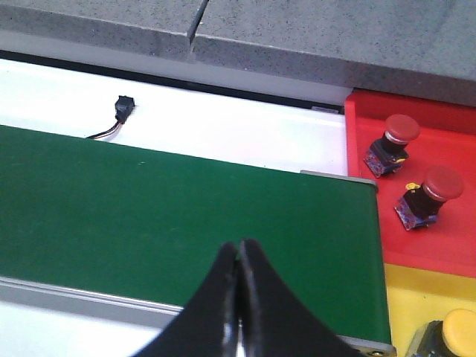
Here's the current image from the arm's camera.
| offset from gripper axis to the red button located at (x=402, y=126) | right by 17.7 cm, then down by 2.6 cm |
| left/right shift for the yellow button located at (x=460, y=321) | right by 16.6 cm |
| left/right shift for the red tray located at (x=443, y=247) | right by 22.0 cm |
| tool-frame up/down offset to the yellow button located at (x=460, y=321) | down by 13.5 cm |
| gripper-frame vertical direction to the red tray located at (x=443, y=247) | down |
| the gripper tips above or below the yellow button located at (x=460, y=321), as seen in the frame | above |
